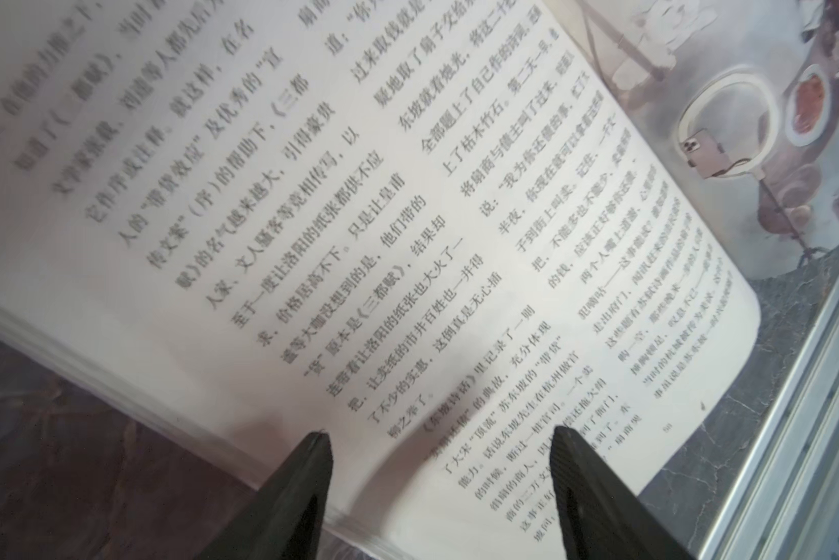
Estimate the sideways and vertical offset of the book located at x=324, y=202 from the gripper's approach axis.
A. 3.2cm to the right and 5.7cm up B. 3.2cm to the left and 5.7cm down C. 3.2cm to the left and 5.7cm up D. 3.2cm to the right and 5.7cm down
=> C
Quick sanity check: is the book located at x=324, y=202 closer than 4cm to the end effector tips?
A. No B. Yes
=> A
